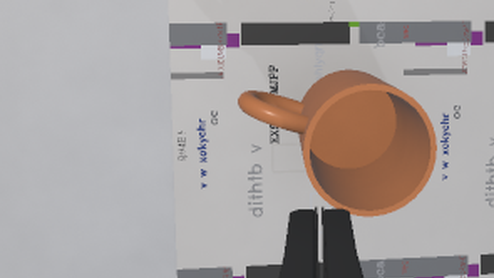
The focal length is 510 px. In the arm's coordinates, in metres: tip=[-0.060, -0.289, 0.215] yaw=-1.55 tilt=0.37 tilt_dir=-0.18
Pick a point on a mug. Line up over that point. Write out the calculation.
Mug: at (355, 139)
Spot straight below the gripper: (299, 124)
Offset right in the picture ~ 0.037 m
Offset up in the picture ~ -0.025 m
Picture right, in the arm's axes = (cos(yaw), sin(yaw)) = (cos(-1.55), sin(-1.55)) = (0.021, -1.000)
Picture up, in the arm's axes = (-sin(yaw), cos(yaw)) = (1.000, 0.021)
Move = offset right * picture right + offset up * picture up = 0.037 * (0.021, -1.000) + (-0.025) * (1.000, 0.021) = (-0.024, -0.038) m
New position = tip + move = (-0.060, -0.289) + (-0.024, -0.038) = (-0.084, -0.327) m
Length of the move = sqrt((-0.024)**2 + (-0.038)**2) = 0.045 m
Lined up before moving (within 0.02 m)? 0.045 >= 0.02, so no
